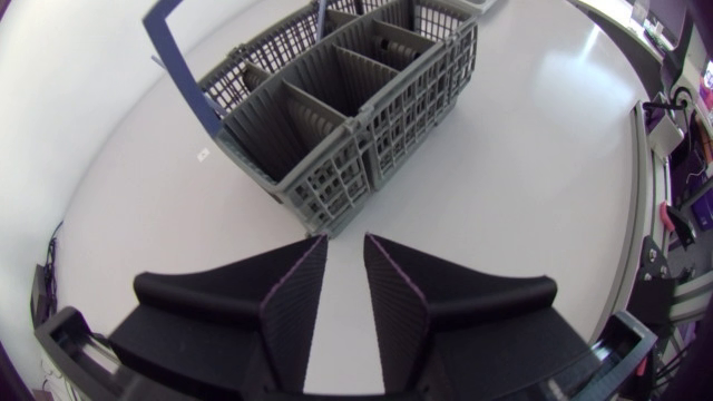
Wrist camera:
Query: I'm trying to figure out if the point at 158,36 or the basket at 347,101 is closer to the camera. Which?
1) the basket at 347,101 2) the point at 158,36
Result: 2) the point at 158,36
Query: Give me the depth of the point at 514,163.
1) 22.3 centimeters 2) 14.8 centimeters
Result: 1) 22.3 centimeters
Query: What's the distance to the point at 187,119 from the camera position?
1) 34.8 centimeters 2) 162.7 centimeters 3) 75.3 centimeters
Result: 1) 34.8 centimeters
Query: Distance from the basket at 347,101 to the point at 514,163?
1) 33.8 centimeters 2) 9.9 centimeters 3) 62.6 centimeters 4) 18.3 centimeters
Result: 4) 18.3 centimeters
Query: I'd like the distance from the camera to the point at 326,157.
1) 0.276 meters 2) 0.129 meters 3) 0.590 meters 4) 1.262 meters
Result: 2) 0.129 meters
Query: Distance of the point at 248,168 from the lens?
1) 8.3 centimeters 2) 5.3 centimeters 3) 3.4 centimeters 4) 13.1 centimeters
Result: 4) 13.1 centimeters
